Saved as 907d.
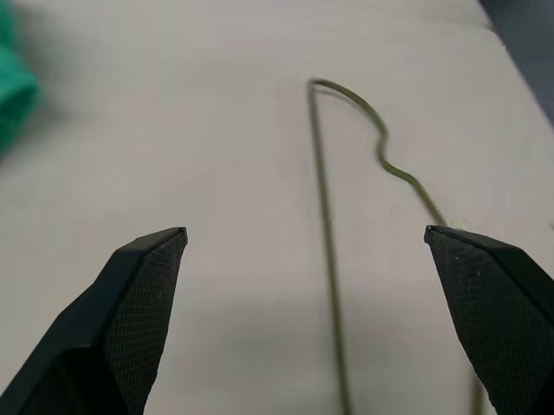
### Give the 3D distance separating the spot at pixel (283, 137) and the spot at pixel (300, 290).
97 mm

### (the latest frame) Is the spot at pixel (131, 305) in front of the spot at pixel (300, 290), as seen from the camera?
yes

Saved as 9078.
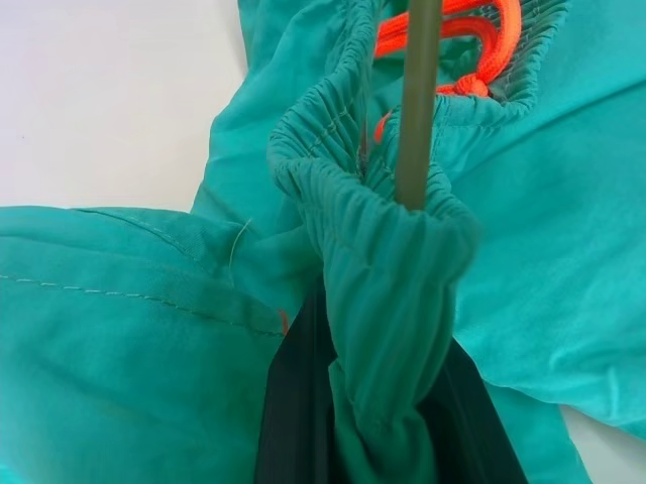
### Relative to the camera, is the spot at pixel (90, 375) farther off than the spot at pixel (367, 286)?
yes

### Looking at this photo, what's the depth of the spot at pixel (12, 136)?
224 mm

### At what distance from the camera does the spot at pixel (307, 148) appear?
82 mm

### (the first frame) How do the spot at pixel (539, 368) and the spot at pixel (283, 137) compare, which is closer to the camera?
the spot at pixel (539, 368)

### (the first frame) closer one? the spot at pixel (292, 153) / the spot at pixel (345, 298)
the spot at pixel (345, 298)

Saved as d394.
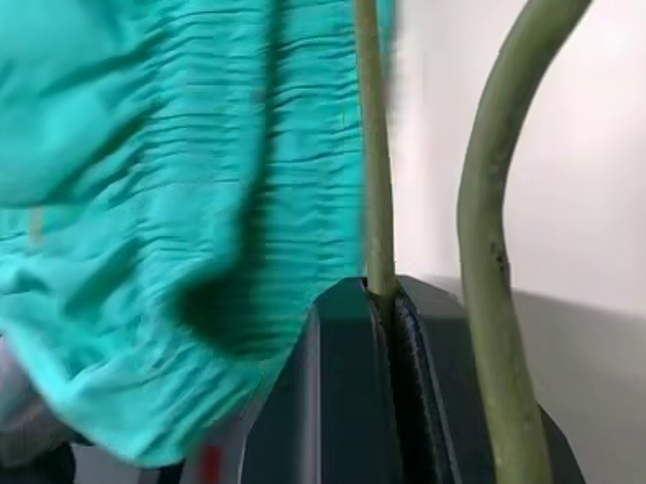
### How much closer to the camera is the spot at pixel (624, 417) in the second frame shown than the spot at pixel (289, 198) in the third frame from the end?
91 mm

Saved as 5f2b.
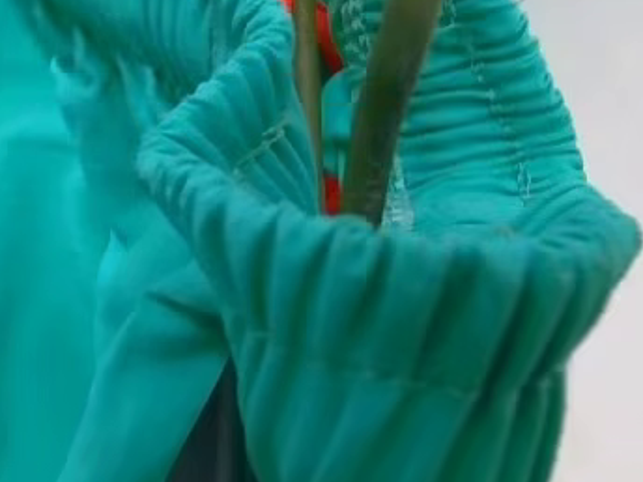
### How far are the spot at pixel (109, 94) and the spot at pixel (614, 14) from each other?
156 mm

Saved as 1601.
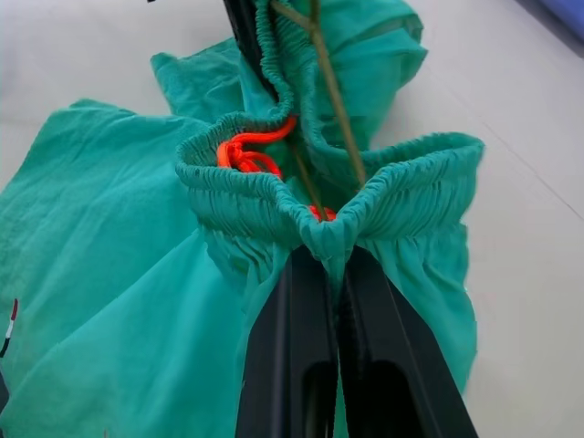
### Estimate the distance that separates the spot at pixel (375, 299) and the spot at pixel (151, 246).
163 mm

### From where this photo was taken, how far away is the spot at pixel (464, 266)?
126 mm

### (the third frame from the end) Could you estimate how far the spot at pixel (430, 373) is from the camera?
68 mm

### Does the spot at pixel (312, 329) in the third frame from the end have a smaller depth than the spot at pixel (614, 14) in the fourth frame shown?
yes

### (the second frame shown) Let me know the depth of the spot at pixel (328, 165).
66 mm

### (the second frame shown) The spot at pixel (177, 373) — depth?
86 mm

